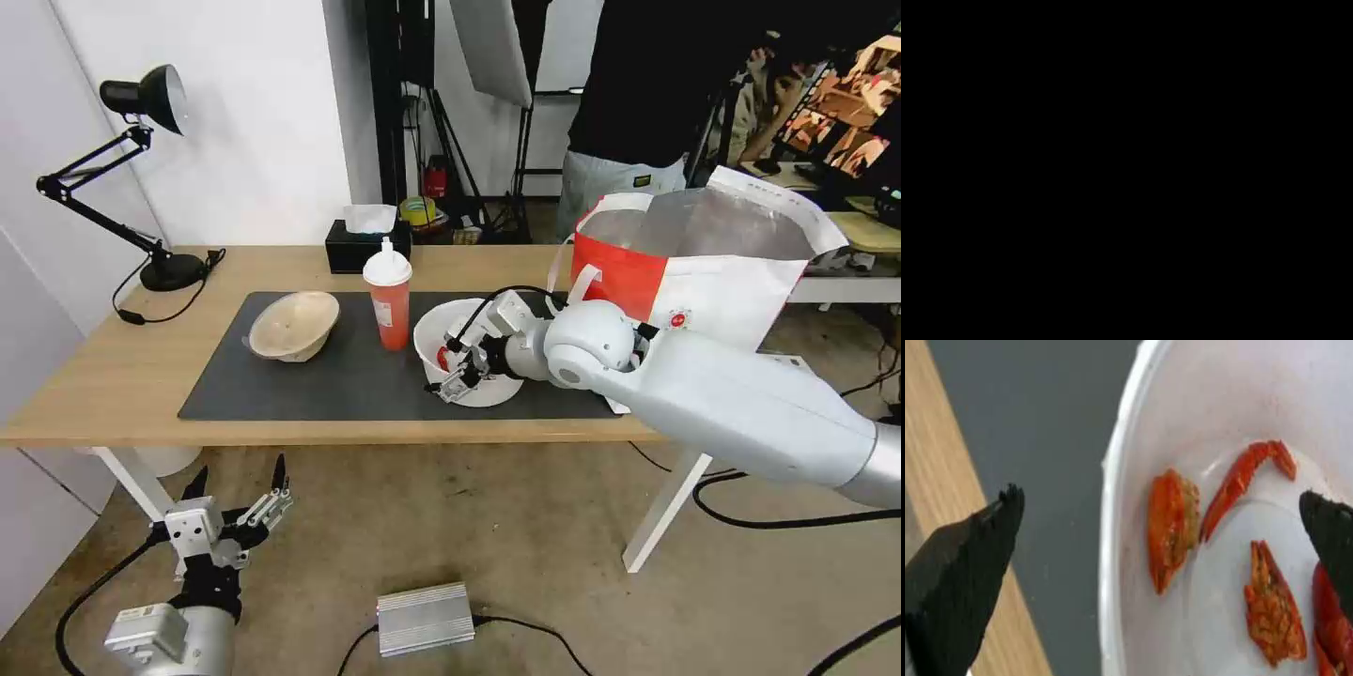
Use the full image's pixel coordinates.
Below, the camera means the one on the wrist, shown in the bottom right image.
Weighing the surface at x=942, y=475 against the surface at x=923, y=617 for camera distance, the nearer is the surface at x=923, y=617.
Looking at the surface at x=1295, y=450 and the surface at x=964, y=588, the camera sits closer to the surface at x=964, y=588.
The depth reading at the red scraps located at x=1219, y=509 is 213 mm.
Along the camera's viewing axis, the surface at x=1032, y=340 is 238 mm out.
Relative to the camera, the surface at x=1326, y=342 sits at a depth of 193 mm.
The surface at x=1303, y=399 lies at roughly 217 mm from the camera.
